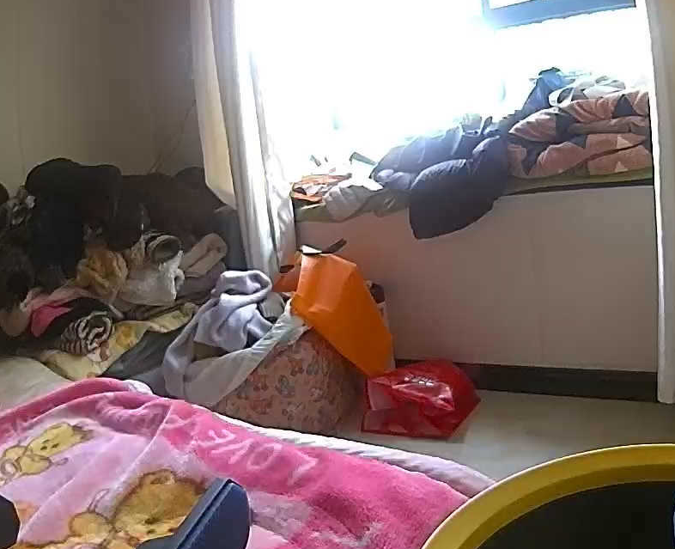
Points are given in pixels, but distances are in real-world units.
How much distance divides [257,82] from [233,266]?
0.717m

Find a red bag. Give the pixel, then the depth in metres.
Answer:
(419, 396), 1.510 metres

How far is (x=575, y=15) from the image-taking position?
1.822 meters

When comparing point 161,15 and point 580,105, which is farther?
point 161,15

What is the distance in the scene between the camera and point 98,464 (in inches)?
20.38

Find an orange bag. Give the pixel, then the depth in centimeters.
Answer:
(343, 310), 163.5 centimeters

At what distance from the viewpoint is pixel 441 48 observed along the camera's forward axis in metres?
2.258

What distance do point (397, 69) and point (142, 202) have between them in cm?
133.5

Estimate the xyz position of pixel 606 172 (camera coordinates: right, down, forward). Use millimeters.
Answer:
(702, -293, 1263)

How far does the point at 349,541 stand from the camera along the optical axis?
33.0cm

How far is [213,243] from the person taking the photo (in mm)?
2027

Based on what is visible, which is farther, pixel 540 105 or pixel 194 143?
pixel 194 143

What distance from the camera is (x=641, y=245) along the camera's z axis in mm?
1241

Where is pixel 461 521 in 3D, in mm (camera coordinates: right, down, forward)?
(71, 150, 288)

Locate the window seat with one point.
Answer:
(581, 264)

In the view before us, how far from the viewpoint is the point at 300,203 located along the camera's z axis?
6.864ft

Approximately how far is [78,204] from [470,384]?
1.514 m

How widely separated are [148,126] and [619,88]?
7.726ft

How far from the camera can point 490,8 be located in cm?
206.2

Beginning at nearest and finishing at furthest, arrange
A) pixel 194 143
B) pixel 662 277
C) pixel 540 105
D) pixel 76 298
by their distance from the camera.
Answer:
pixel 662 277, pixel 540 105, pixel 76 298, pixel 194 143
